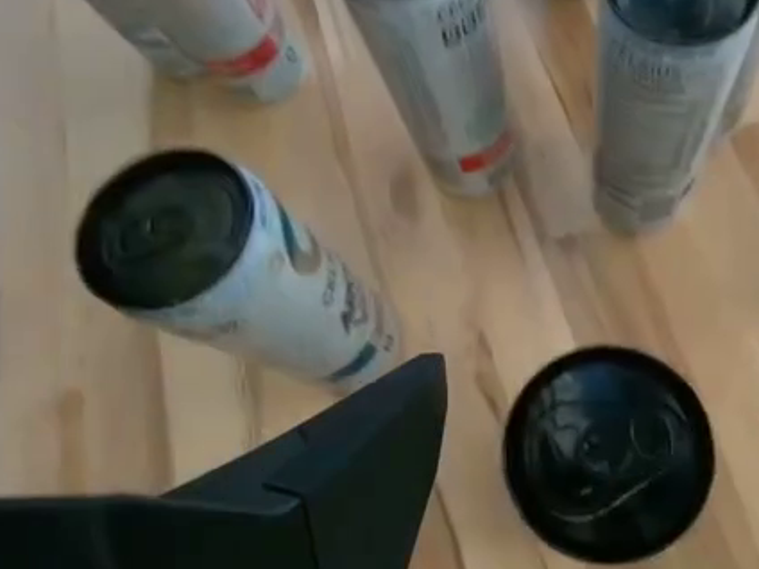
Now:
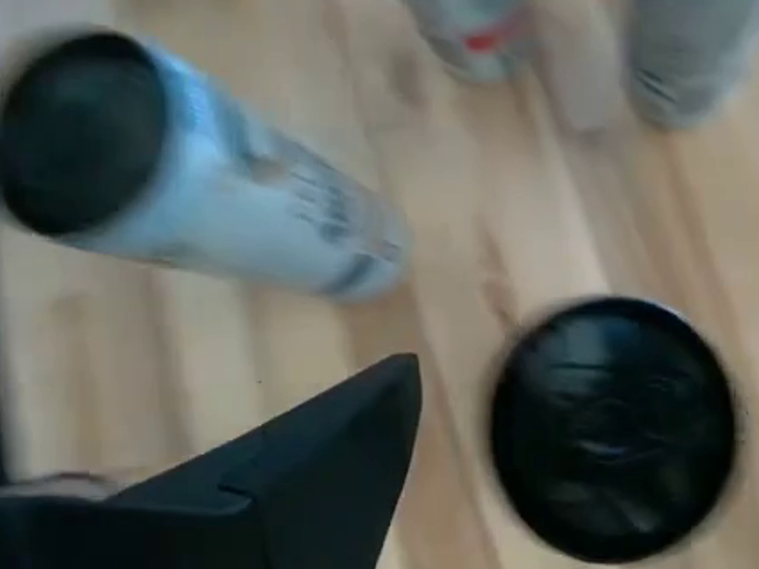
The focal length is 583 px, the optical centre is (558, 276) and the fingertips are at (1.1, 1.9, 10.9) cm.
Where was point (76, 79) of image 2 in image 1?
[166, 185]
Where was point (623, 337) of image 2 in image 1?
[615, 379]
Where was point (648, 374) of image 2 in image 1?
[637, 408]
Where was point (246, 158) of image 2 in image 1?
[291, 253]
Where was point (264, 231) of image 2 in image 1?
[300, 314]
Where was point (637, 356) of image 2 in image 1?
[627, 394]
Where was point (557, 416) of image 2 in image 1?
[561, 444]
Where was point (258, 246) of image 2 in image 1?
[292, 327]
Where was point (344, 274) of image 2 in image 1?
[351, 359]
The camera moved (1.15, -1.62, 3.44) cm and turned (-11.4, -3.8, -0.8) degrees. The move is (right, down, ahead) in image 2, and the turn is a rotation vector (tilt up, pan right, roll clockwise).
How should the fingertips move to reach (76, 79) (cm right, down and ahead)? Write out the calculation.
Match in image 1: (166, 185)
Lens distortion: small
With the camera's turn undone = (166, 185) rotated by (11.4, 3.8, 0.8) degrees = (203, 62)
Parallax in x = 203 - 76 = 127 px
Pixels from centre = 203 - 558 = -355 px
Depth = (focal length · move right - pixels from centre · move ahead) / parallax = (583 · 1.15 - (-355) · 3.44) / 127 = (670.45 - (-1221.2)) / 127 = 1891.65 / 127 = 14.9 cm
Right of the camera ≈ -12.5 cm
Down from the camera ≈ -5.1 cm
Offset = (right, down, depth) - fingertips = (-12.5, -5.1, 14.9) - (1.1, 1.9, 10.9) = (-13.6, -7.0, 4.0) cm
Is that point where the fingertips would close? no
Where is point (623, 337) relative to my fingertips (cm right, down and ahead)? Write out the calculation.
Match in image 1: (615, 379)
Lens distortion: small
With the camera's turn undone = (615, 379) rotated by (11.4, 3.8, 0.8) degrees = (653, 263)
Parallax in y = 263 - 337 = -74 px
Pixels from centre = 263 - 276 = -13 px
Depth = (focal length · move down - pixels from centre · move ahead) / parallax = (583 · (-1.62) - (-13) · 3.44) / (-74) = (-944.46 - (-44.72)) / (-74) = -899.74 / (-74) = 12.2 cm
Right of the camera = (x - centre x) · depth / focal length = (623 - 558) · 12.2 / 583 = 1.4 cm
Down from the camera = (y - centre y) · depth / focal length = (337 - 276) · 12.2 / 583 = 1.3 cm
Offset = (right, down, depth) - fingertips = (1.4, 1.3, 12.2) - (1.1, 1.9, 10.9) = (0.3, -0.6, 1.3) cm
Is that point where the fingertips would close? maybe
